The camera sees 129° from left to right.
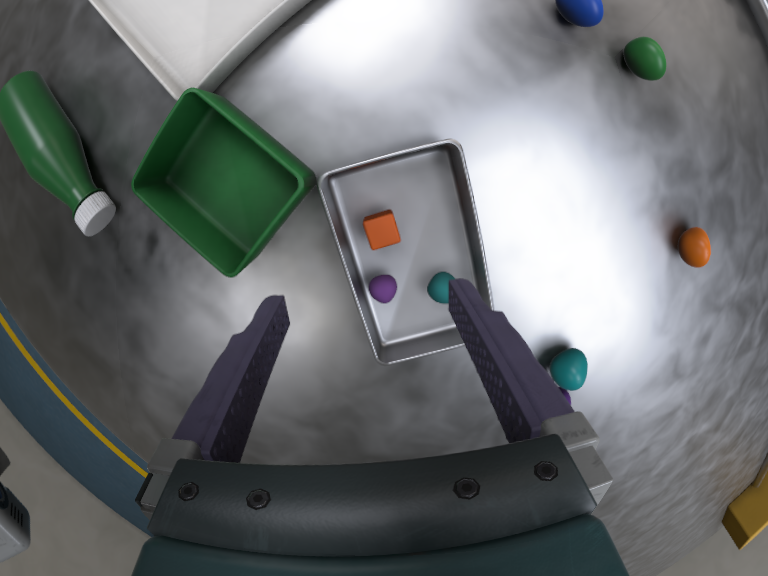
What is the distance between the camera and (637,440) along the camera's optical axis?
33.7 cm

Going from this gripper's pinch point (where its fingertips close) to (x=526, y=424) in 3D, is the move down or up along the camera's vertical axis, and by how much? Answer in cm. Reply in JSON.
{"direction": "down", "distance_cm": 2.7}

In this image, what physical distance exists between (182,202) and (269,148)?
0.303 ft

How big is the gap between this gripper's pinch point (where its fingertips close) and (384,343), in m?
0.101

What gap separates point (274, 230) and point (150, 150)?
0.099 metres

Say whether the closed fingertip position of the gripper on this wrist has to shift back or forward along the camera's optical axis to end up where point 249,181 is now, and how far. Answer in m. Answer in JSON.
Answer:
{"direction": "forward", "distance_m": 0.047}

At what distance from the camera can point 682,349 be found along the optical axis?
28.3 centimetres

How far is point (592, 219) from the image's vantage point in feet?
0.756

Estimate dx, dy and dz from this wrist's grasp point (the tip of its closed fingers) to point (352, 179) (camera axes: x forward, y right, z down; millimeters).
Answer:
(49, -12, -79)

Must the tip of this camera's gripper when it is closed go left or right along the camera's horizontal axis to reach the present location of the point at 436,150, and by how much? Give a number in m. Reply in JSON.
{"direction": "right", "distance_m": 0.043}

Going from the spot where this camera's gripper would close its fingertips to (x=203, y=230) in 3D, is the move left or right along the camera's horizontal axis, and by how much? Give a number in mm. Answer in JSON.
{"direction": "left", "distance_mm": 115}

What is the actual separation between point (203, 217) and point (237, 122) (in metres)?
0.085

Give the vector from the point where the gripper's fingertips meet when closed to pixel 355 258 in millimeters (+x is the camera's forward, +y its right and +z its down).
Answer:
(69, -12, -28)

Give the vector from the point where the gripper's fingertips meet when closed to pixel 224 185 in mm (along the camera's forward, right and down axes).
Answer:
(48, -104, -79)

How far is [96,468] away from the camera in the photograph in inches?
69.27

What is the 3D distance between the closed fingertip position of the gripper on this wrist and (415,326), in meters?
0.099

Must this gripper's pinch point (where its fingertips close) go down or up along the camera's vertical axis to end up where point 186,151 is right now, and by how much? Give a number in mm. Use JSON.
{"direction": "up", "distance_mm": 106}

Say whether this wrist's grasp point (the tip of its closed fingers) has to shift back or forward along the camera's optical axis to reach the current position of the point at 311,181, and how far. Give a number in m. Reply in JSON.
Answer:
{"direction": "forward", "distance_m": 0.032}

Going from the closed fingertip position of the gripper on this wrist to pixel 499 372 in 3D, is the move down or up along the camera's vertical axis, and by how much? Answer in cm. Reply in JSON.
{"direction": "down", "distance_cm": 1.8}

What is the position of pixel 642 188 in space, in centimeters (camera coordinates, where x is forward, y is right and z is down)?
(22.0, 21.6, -8.3)
